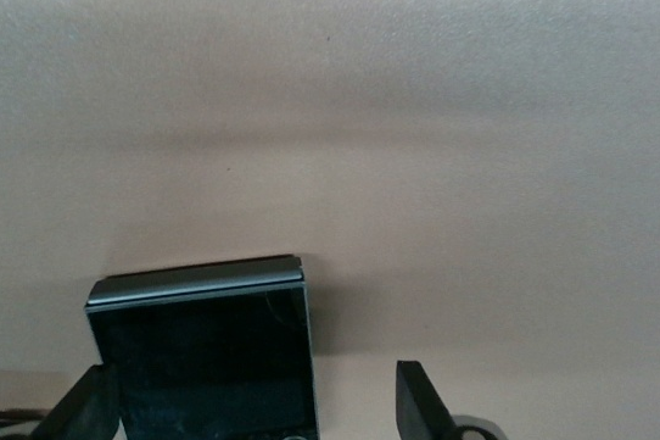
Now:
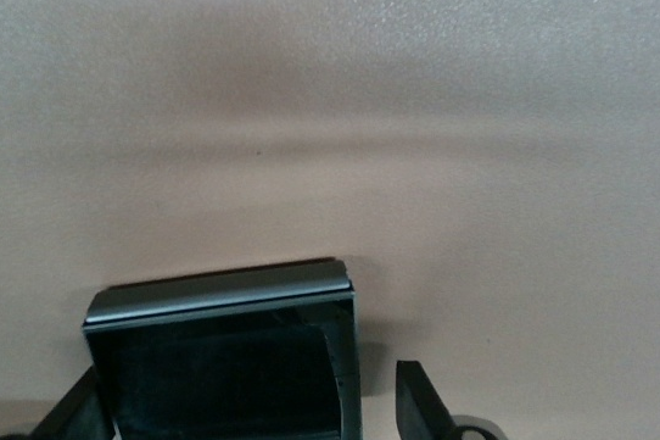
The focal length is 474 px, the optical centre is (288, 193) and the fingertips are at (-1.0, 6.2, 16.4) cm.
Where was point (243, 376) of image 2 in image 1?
[216, 349]
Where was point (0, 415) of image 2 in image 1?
[10, 381]
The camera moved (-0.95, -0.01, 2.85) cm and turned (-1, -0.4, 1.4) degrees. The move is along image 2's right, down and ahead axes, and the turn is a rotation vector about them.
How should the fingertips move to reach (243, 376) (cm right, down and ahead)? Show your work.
Match in image 1: (216, 349)
Lens distortion: small
Corrected for the turn = (216, 349) rotated by (1, 0.4, -1.4) degrees = (223, 341)
Parallax in y = 341 − 376 = -35 px
Pixels from centre = 341 − 193 = 148 px
Depth = (focal length × move down − pixels from centre × move ahead) / parallax = (474 × (-0.01) − 148 × 2.85) / (-35) = (-4.74 − 421.8) / (-35) = -426.54 / (-35) = 12.2 cm
Right of the camera = (x − centre x) × depth / focal length = (243 − 288) × 12.2 / 474 = -1.2 cm
Down from the camera = (y − centre y) × depth / focal length = (376 − 193) × 12.2 / 474 = 4.7 cm
Offset = (right, down, depth) − fingertips = (-1.2, 4.7, 12.2) − (-1.0, 6.2, 16.4) = (-0.2, -1.5, -4.2) cm
Is that point where the fingertips would close? no
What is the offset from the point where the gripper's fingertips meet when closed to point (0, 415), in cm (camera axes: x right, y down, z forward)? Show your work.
Match in image 1: (10, 381)
Lens distortion: small
Corrected for the turn = (10, 381) rotated by (1, 0.4, -1.4) degrees = (21, 377)
Parallax in y = 377 − 415 = -38 px
Pixels from centre = 377 − 193 = 184 px
Depth = (focal length × move down − pixels from centre × move ahead) / parallax = (474 × (-0.01) − 184 × 2.85) / (-38) = (-4.74 − 524.4) / (-38) = -529.14 / (-38) = 13.9 cm
Right of the camera ≈ -8.6 cm
Down from the camera ≈ 6.6 cm
Offset = (right, down, depth) − fingertips = (-8.6, 6.6, 13.9) − (-1.0, 6.2, 16.4) = (-7.6, 0.4, -2.5) cm
Is that point where the fingertips would close? no
